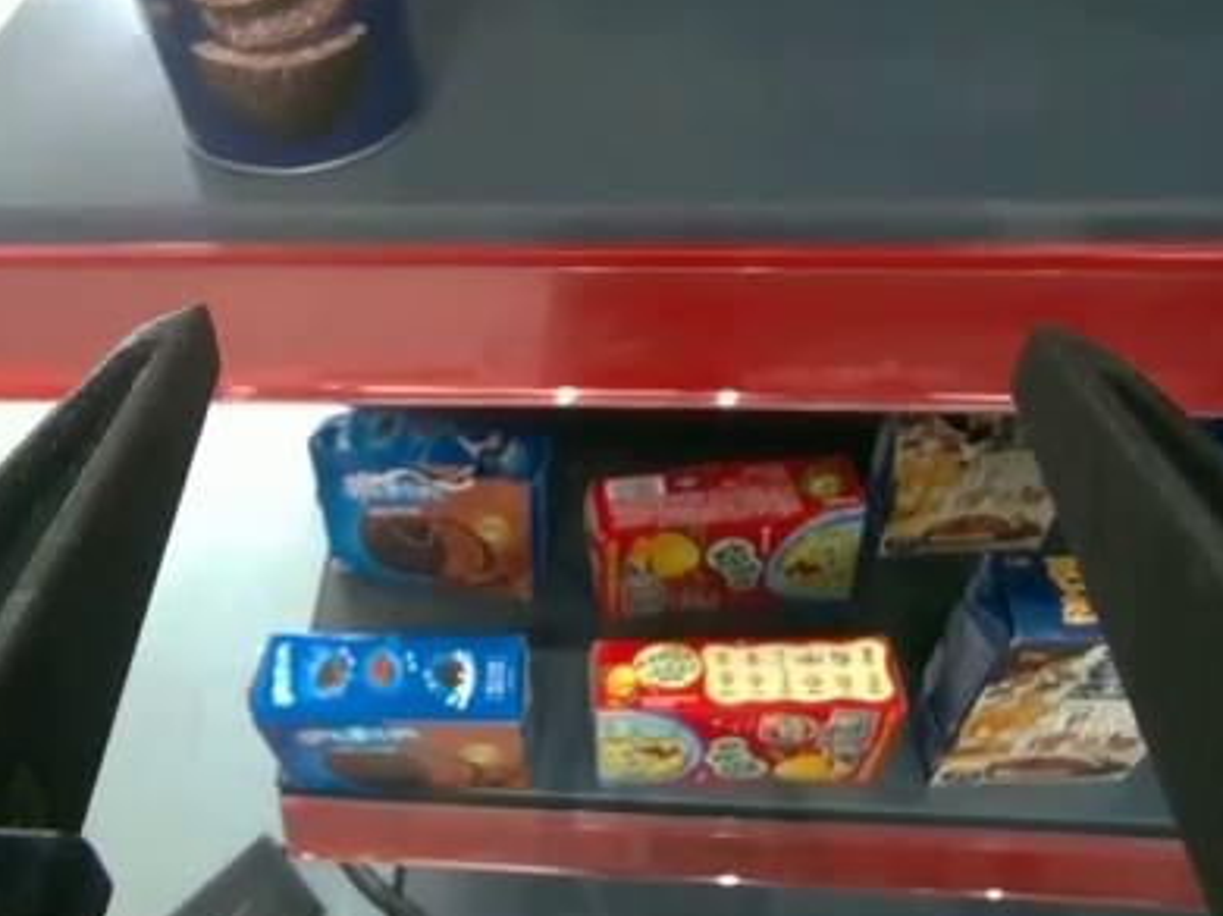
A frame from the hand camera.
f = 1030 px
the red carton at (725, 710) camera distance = 49.0 cm.
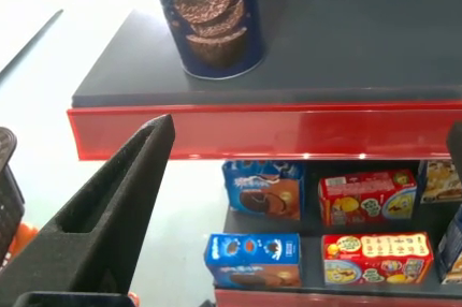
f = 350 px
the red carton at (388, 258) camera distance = 47.9 cm.
